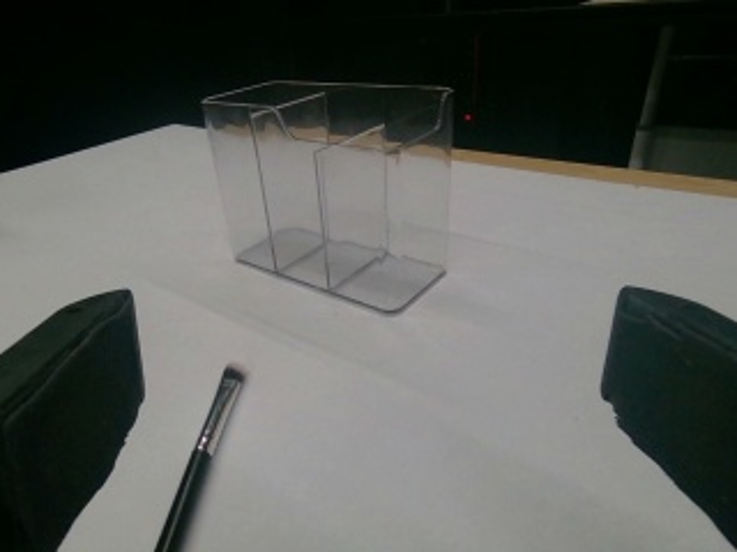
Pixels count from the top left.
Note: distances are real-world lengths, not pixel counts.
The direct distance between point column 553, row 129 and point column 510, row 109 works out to 11.3 in.
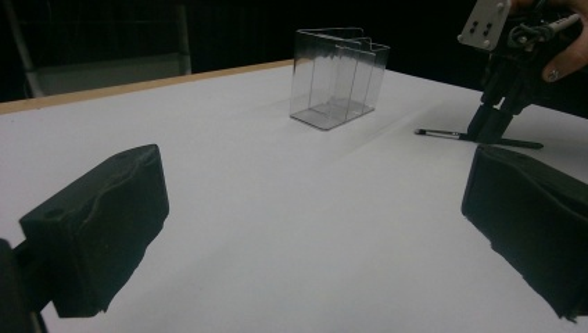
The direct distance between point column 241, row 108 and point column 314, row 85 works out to 4.1 in.
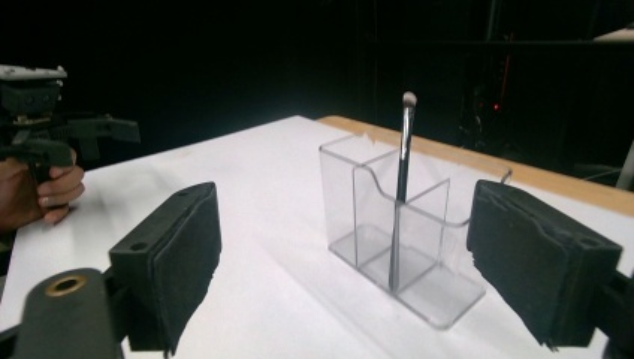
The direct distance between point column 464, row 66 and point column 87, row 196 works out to 61.6 in.
